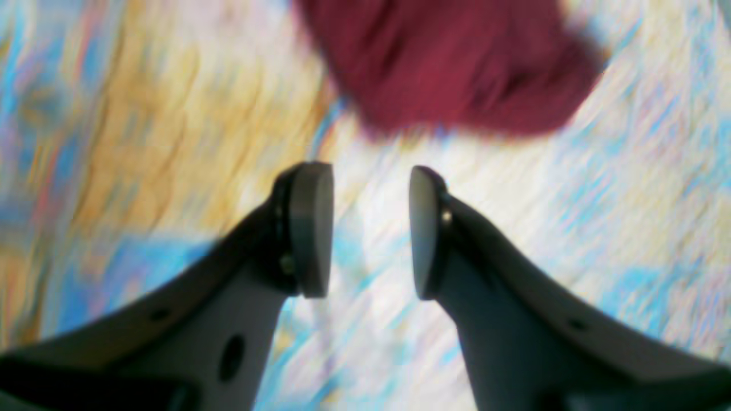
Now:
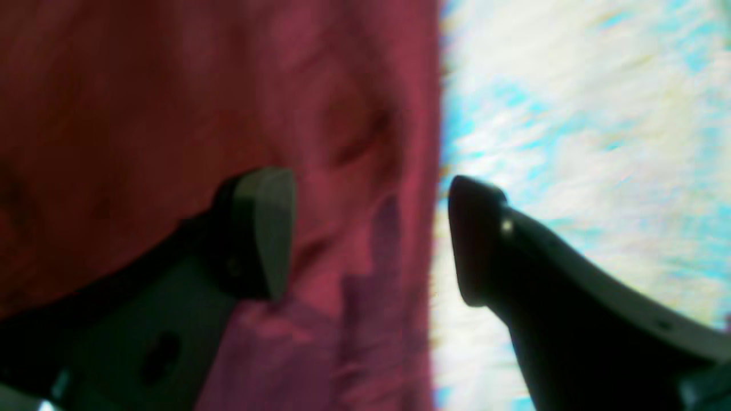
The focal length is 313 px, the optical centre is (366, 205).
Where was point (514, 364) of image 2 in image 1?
hidden
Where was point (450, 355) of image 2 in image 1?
hidden
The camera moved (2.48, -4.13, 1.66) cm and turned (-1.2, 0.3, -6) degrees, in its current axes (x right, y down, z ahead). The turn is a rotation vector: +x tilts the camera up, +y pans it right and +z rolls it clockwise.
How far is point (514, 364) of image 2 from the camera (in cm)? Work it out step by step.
Same point in image 1: hidden, so can't triangulate
Estimated depth ≈ 22.9 cm
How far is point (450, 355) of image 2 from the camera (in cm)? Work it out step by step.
Same point in image 1: hidden, so can't triangulate
Estimated depth ≈ 20.6 cm
